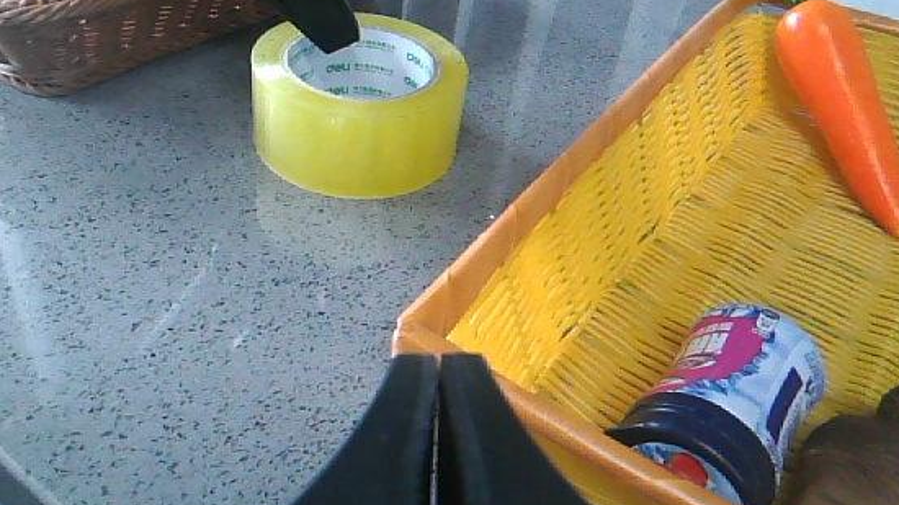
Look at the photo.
[request] Can I get the width of the tape located at (x=353, y=121)?
[reply] 10.7 centimeters.
[request] Give an estimate of the distance between the tape located at (x=353, y=121) and the yellow basket located at (x=698, y=198).
[reply] 18.2 centimeters.
[request] Next: the blue can located at (x=721, y=422) or the tape located at (x=353, y=121), which is closer to the camera?
[reply] The blue can.
[request] Tell me the distance from the viewpoint to the yellow basket located at (x=698, y=198).
[reply] 41.8 centimeters.
